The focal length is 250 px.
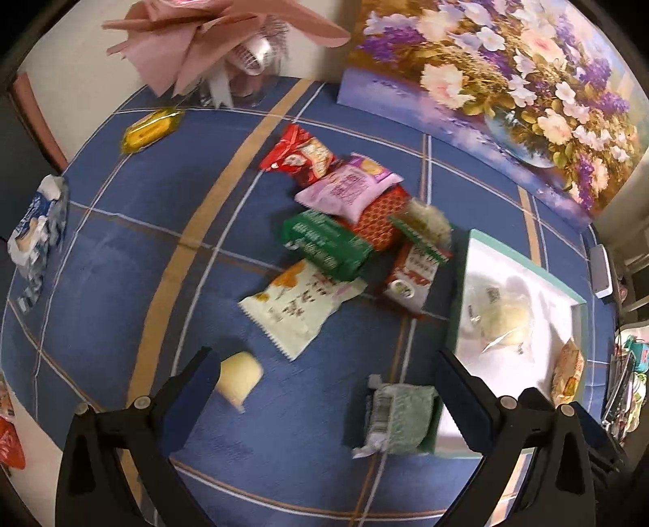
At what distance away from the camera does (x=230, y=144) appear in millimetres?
276

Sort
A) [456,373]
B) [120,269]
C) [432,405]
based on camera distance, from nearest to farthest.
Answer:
[456,373]
[432,405]
[120,269]

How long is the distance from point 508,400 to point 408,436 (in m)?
0.13

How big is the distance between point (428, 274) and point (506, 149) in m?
0.31

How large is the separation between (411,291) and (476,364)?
113 mm

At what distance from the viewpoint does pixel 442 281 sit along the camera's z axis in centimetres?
24.1

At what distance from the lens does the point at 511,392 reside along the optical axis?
202mm

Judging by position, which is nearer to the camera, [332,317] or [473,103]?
[332,317]

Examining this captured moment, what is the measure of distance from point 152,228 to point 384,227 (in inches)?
9.87

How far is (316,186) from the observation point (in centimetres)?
22.4

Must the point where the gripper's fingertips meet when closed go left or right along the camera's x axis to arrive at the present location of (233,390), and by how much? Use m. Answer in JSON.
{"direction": "left", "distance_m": 0.064}

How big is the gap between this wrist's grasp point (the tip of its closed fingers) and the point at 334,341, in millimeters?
82

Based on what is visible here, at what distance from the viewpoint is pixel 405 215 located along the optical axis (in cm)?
21.2

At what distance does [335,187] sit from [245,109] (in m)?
0.24

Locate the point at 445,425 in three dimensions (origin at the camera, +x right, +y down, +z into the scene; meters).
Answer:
(0.117, 0.141, 0.188)

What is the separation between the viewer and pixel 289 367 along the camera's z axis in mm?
197

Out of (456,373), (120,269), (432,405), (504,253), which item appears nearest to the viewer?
(456,373)

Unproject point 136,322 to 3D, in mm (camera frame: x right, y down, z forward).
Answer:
(-181, 43, 190)

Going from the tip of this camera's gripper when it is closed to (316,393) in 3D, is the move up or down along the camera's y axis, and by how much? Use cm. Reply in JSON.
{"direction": "down", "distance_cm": 6.2}

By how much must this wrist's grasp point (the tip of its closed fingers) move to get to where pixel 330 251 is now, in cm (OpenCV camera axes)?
(0.6, -5.5, 6.3)

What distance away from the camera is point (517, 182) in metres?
0.32

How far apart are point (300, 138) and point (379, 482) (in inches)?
13.45

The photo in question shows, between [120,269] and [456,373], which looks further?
[120,269]

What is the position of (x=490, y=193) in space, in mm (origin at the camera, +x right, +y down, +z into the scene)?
(254, -129, 302)

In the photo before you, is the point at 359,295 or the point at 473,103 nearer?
the point at 359,295

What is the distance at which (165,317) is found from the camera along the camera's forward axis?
19.7cm

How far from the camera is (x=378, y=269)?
0.776ft
